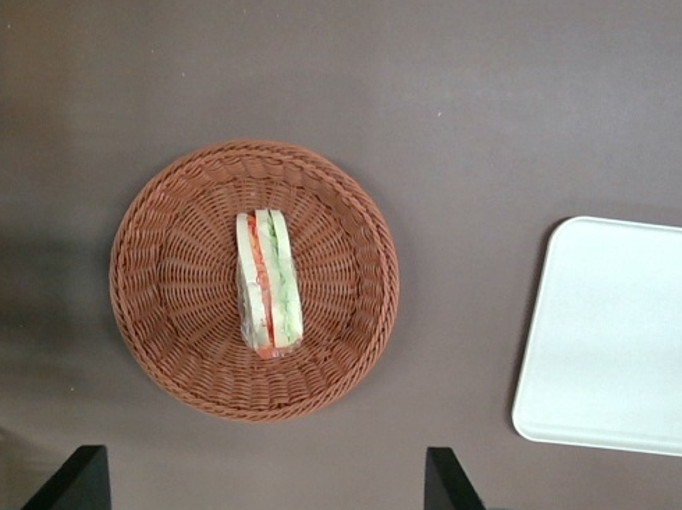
Operator: Give me the range from the camera to point (383, 362).
A) 0.62 m B) 0.30 m
Robot: A)
Operator: Compare the cream tray at (642, 345) with the sandwich at (267, 285): which one is closer to the camera?
A) the sandwich B) the cream tray
Robot: A)
Operator: Quick one: depth of the round reddish-brown basket at (170, 345)?
A) 0.58 m B) 0.99 m
Robot: A)
Operator: I'd like the distance from the camera to point (670, 214).
A) 3.72 m B) 1.11 m C) 0.60 m D) 2.03 m
Robot: C)
Operator: Range to point (557, 335)?
A) 0.14 m B) 0.30 m C) 0.07 m D) 0.62 m
Robot: D)
